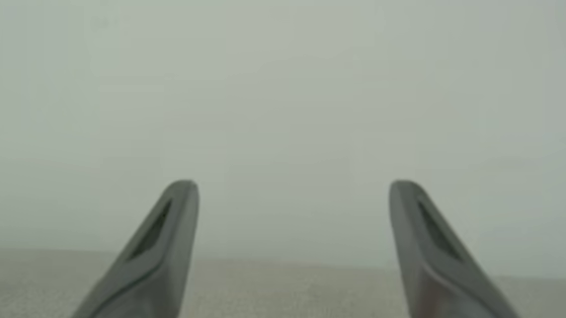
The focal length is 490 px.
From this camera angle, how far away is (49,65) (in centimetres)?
71.3

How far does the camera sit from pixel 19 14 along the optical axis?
700 mm

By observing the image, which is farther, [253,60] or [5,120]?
[5,120]

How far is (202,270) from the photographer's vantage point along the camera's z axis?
49.7 cm

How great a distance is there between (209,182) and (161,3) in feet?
0.841

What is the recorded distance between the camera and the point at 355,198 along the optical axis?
67.5cm

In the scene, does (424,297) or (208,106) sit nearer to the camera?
(424,297)

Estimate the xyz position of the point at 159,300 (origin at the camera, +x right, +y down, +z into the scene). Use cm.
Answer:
(-2.1, 2.4, 8.2)

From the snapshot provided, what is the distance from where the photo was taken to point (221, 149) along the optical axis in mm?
694

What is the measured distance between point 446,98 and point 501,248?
22.4cm

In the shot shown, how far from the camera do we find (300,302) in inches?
16.95

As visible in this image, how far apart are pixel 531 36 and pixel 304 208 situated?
366 mm

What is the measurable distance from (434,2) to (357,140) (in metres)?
0.197

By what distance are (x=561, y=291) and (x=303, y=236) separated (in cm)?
34.5

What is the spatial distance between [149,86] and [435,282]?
0.659 m

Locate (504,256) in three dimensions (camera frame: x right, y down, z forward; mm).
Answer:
(306, 133, 659)

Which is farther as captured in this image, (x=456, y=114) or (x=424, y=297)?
(x=456, y=114)

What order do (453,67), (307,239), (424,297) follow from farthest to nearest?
1. (307,239)
2. (453,67)
3. (424,297)

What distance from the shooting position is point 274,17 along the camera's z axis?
0.630 m

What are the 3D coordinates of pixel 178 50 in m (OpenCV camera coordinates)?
(-0.144, -0.151, 0.668)

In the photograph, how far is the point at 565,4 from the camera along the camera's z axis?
1.839 ft

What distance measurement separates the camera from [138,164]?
726 millimetres

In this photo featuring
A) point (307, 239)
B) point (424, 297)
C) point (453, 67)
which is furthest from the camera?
point (307, 239)
